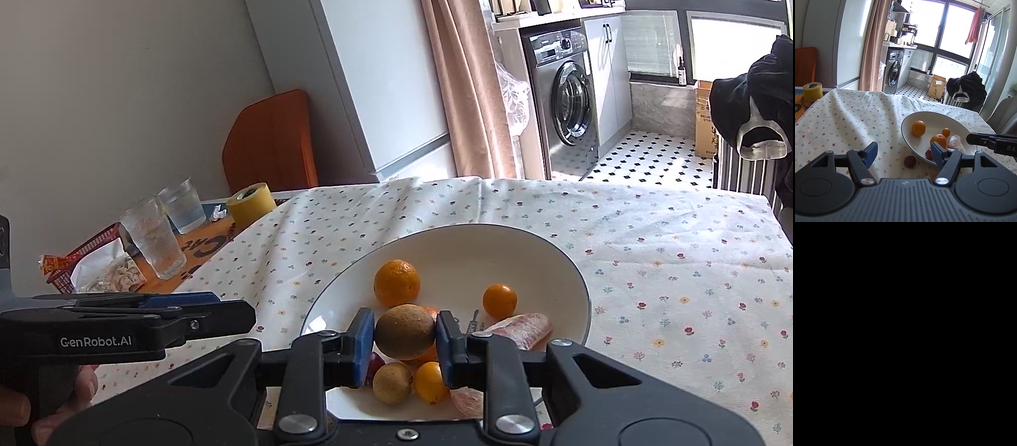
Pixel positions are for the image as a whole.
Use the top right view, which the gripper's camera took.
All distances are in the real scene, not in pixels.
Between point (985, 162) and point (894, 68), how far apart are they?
190.8 cm

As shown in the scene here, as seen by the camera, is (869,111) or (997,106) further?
(997,106)

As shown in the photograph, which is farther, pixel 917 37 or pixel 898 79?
pixel 917 37

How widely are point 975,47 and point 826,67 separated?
2.620 metres

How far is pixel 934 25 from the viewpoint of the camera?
229.5 centimetres

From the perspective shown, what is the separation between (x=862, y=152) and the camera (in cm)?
10.2

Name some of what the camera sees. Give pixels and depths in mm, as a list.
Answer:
- plate [904,133]: 296 mm
- dark red fruit [910,161]: 242 mm
- grey chair [1008,111]: 943 mm

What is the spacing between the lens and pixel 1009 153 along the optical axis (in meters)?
0.118

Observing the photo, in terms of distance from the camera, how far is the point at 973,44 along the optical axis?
7.043 feet

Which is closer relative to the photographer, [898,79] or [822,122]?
[822,122]

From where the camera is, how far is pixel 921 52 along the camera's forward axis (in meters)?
2.657

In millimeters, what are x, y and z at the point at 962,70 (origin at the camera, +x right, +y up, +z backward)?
(1281, 920, -2567)

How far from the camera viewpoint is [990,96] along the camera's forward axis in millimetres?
1159

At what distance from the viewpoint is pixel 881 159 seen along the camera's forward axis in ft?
0.824

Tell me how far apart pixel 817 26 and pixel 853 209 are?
1186 millimetres

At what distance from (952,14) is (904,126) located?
9.461ft

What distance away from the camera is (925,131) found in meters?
0.353

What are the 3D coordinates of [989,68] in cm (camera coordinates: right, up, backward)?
(107.8, 55.9, -131.8)
